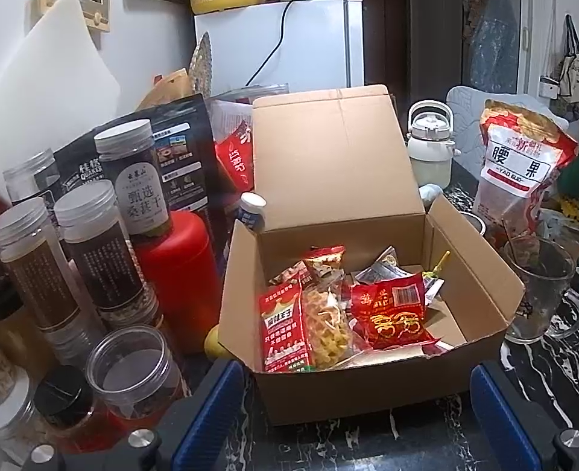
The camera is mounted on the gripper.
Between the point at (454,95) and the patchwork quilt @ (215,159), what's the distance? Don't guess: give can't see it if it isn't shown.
can't see it
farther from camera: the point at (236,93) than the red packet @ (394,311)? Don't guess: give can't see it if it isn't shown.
Yes
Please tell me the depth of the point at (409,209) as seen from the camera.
It's 490 mm away.
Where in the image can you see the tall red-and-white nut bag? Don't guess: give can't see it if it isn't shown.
(520,163)
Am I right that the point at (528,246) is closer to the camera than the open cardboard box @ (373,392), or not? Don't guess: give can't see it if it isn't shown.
No
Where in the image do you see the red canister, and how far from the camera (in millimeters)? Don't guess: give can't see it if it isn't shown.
(177,265), 372 mm
